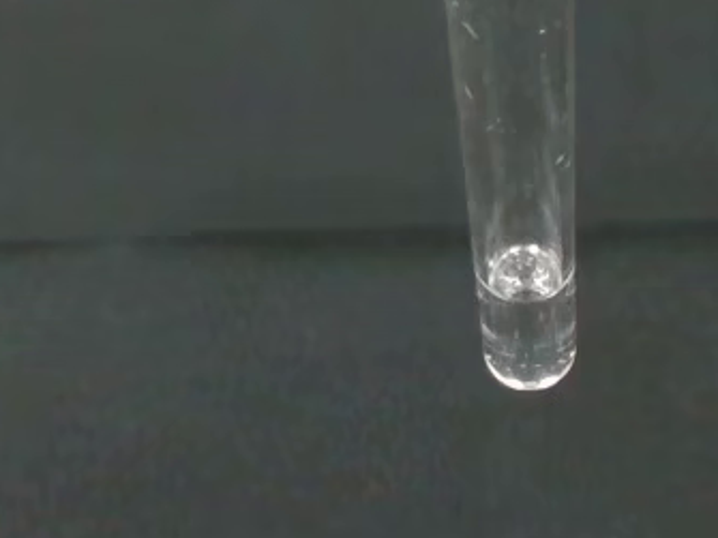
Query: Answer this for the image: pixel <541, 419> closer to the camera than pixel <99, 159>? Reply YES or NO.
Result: YES
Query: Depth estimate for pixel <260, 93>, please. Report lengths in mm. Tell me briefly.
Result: 548mm.
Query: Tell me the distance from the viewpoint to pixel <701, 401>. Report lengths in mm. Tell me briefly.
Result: It's about 415mm away.
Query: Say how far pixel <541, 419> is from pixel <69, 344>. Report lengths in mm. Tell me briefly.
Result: I'd say 170mm.
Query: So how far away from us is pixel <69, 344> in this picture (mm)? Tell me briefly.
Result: Depth: 470mm.
